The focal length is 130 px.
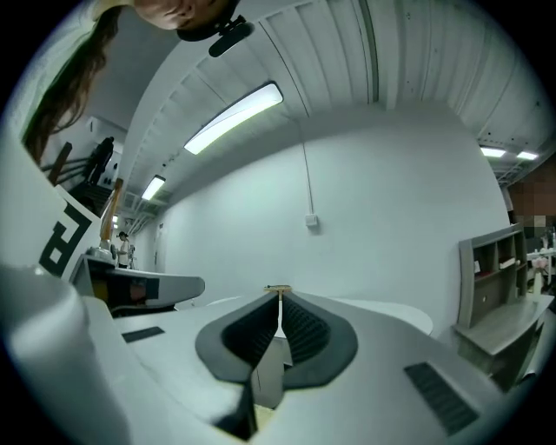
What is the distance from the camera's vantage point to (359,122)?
1068mm

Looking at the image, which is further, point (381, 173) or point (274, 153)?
point (274, 153)

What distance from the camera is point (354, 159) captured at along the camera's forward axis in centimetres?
101.7

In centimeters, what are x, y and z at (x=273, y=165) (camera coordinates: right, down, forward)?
(-7.6, -64.7, 137.2)

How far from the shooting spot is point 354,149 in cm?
103.9

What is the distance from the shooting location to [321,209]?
3.453 ft

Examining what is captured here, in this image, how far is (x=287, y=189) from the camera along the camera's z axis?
1.229 m

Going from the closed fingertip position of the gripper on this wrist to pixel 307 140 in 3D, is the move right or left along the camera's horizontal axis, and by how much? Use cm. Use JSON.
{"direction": "right", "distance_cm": 30.0}

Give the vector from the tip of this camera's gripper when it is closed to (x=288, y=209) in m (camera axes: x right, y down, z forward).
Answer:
(0.086, -0.182, 1.065)

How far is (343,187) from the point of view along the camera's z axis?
1.012 m

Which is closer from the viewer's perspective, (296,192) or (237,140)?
(296,192)

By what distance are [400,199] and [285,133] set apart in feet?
4.672

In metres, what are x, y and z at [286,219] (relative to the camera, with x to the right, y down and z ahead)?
(0.054, -0.042, 1.159)

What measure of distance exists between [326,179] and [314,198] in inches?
8.12

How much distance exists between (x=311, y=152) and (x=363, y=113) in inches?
32.55

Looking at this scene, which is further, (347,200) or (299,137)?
(299,137)

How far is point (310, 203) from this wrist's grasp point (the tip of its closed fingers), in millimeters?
1052

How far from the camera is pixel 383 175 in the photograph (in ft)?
2.908

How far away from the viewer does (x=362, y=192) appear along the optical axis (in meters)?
0.937

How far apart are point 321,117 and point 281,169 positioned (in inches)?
33.76

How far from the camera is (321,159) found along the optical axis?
3.771 ft

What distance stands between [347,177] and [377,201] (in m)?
0.312

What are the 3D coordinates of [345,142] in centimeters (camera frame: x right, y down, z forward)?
(64.0, -80.8, 108.9)

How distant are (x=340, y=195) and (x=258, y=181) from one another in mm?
875
